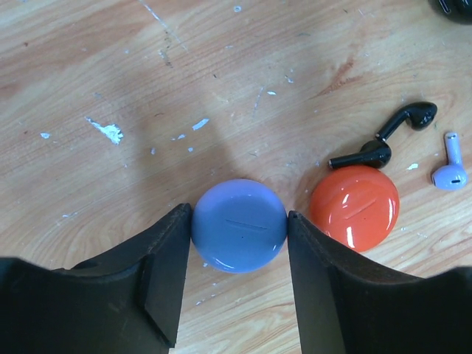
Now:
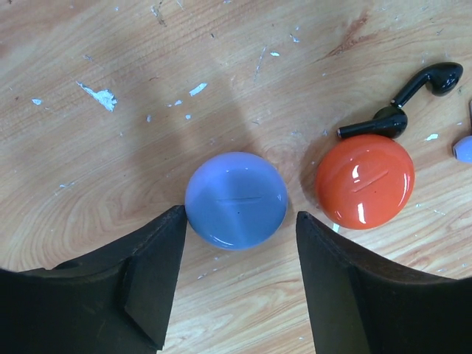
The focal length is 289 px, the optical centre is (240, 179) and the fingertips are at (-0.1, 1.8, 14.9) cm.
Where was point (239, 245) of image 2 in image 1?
[239, 268]
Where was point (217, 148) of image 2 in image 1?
[217, 179]
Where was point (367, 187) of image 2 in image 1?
[357, 215]
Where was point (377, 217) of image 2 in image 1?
[367, 242]
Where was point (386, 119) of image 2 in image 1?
[372, 151]
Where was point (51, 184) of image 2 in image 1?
[53, 214]
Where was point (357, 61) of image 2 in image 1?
[345, 100]
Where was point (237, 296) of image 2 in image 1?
[234, 321]
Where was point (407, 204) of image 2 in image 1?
[393, 228]
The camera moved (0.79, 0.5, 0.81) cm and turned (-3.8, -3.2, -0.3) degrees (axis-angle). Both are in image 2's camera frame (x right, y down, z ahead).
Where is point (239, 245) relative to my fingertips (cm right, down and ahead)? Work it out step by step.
In image 1: (239, 268)
Lens distortion: small
With the camera's turn undone = (239, 268) rotated by (3.8, 3.2, 0.3) degrees = (255, 248)
Parallax in x = 255 - 239 = 16 px
Pixels from centre = 255 - 240 = 15 px
Depth = (focal length · move right - pixels from centre · move ahead) / parallax = (289 · 0.79 - 15 · 0.81) / 16 = (228.31 - 12.15) / 16 = 216.16 / 16 = 13.5 cm
Right of the camera = (x - centre x) · depth / focal length = (239 - 240) · 13.5 / 289 = 0.0 cm
Down from the camera = (y - centre y) · depth / focal length = (245 - 179) · 13.5 / 289 = 3.1 cm
Offset = (right, down, depth) - fingertips = (0.0, 3.1, 13.5) - (-0.1, 1.8, 14.9) = (0.1, 1.3, -1.4) cm
Would closing now pinch that exact spot? yes
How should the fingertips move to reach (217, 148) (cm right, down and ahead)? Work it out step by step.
In image 1: (217, 179)
Lens distortion: small
With the camera's turn undone = (217, 179) rotated by (3.8, 3.2, 0.3) degrees = (233, 160)
Parallax in x = 233 - 217 = 16 px
Pixels from centre = 233 - 240 = -7 px
Depth = (focal length · move right - pixels from centre · move ahead) / parallax = (289 · 0.79 - (-7) · 0.81) / 16 = (228.31 - (-5.67)) / 16 = 233.98 / 16 = 14.6 cm
Right of the camera = (x - centre x) · depth / focal length = (217 - 240) · 14.6 / 289 = -1.2 cm
Down from the camera = (y - centre y) · depth / focal length = (148 - 179) · 14.6 / 289 = -1.6 cm
Offset = (right, down, depth) - fingertips = (-1.2, -1.6, 14.6) - (-0.1, 1.8, 14.9) = (-1.1, -3.4, -0.3) cm
Would closing now pinch that exact spot? no
